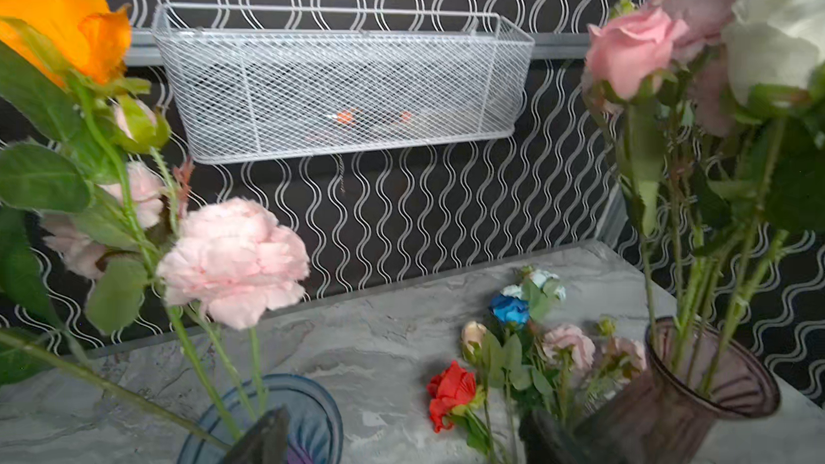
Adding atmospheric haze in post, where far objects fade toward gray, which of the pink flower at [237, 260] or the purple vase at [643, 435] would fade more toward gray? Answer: the purple vase
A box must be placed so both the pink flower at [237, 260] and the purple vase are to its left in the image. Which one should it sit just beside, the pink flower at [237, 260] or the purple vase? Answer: the purple vase
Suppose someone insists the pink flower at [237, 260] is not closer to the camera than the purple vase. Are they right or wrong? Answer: wrong
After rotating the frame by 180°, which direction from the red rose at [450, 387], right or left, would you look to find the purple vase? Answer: left
